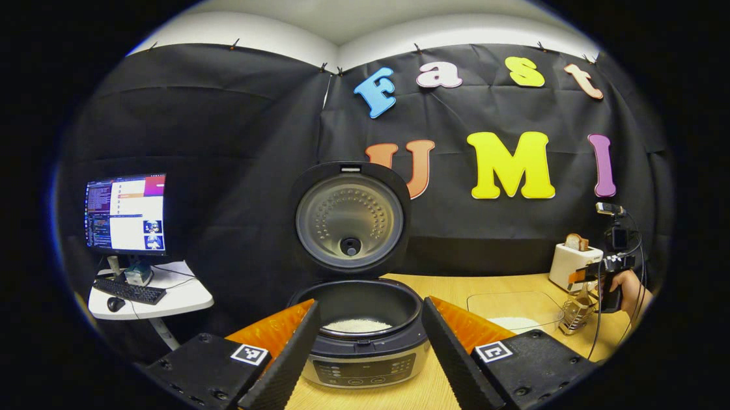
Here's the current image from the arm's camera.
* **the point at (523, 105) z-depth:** 52.7 cm
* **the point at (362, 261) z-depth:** 36.5 cm
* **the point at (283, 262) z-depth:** 89.0 cm
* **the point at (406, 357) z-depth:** 16.3 cm
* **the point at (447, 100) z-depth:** 71.3 cm
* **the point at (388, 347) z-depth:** 16.5 cm
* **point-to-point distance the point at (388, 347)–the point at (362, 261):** 20.8 cm
